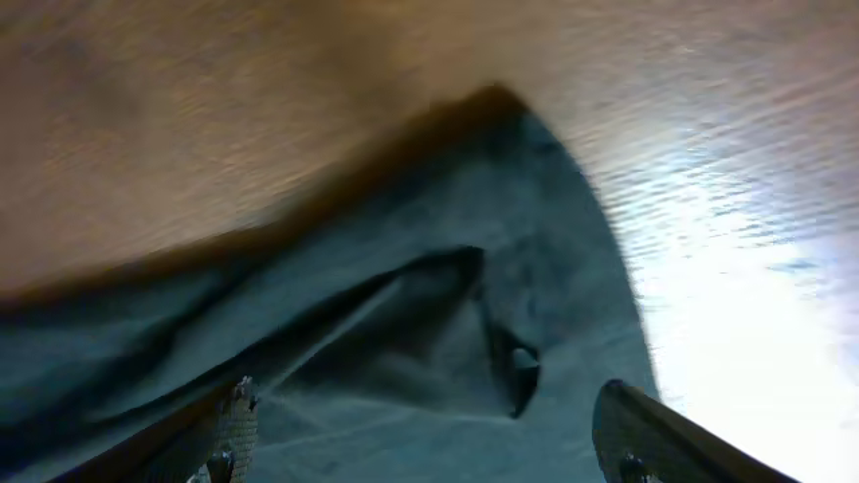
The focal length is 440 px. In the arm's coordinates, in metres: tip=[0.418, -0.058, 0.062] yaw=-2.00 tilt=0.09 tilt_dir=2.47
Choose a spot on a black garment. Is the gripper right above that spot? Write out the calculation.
Black garment: pixel (446, 302)
Spot straight below the gripper: (430, 242)
Error right in the picture ≈ 0.007 m
Error up in the picture ≈ -0.024 m
Picture right, in the arm's axes = (cos(yaw), sin(yaw)) = (cos(-2.00), sin(-2.00)) = (-0.416, -0.909)
Picture up, in the arm's axes = (-sin(yaw), cos(yaw)) = (0.909, -0.416)
Move = error right · picture right + error up · picture up = 0.007 · (-0.416, -0.909) + (-0.024) · (0.909, -0.416) = (-0.025, 0.004) m
New position = tip + move = (0.418, -0.058) + (-0.025, 0.004) = (0.393, -0.054) m
Length of the move = √((-0.025)² + 0.004²) = 0.025 m
Lined up (within 0.02 m)? 0.025 ≥ 0.02, so no
